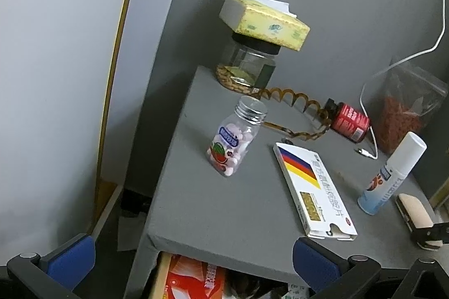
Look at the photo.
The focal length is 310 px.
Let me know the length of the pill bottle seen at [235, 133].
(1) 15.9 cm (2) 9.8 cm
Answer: 2
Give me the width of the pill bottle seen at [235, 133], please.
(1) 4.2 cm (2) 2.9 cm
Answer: 1
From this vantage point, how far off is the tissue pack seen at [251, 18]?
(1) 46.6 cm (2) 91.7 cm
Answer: 1
